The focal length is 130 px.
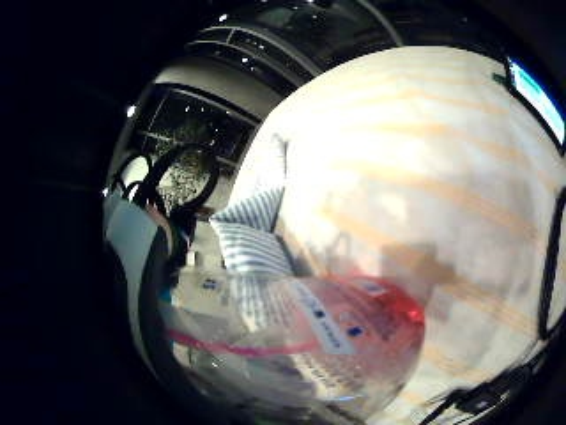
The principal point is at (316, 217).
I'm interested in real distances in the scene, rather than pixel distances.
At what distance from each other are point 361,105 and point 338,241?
0.223m

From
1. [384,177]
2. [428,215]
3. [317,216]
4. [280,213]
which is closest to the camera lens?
[428,215]

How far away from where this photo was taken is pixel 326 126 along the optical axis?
0.733 ft

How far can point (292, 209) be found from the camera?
0.229 meters

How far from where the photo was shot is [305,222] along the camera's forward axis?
199 mm

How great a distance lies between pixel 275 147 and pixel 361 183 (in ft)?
0.835

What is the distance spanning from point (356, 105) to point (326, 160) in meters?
0.121

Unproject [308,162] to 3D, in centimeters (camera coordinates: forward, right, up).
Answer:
(23.1, -1.4, 10.0)

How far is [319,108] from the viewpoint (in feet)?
0.879

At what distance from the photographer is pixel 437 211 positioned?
8.7 centimetres

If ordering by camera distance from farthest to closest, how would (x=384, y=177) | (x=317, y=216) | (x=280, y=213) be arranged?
(x=280, y=213)
(x=317, y=216)
(x=384, y=177)

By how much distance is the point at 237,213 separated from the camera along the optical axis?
0.205 metres

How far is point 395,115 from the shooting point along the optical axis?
129 millimetres

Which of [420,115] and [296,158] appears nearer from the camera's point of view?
[420,115]

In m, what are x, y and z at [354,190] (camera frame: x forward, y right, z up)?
(0.151, 0.044, 0.031)

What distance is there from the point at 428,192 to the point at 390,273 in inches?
3.18

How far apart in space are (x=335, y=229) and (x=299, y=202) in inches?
3.43

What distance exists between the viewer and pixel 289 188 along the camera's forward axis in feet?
0.837

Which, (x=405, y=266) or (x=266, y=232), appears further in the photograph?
(x=266, y=232)

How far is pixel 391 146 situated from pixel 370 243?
112 millimetres

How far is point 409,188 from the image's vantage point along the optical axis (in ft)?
0.355

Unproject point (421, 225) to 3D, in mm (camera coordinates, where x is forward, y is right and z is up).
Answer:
(95, 90, -7)

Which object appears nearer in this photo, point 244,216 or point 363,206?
point 363,206
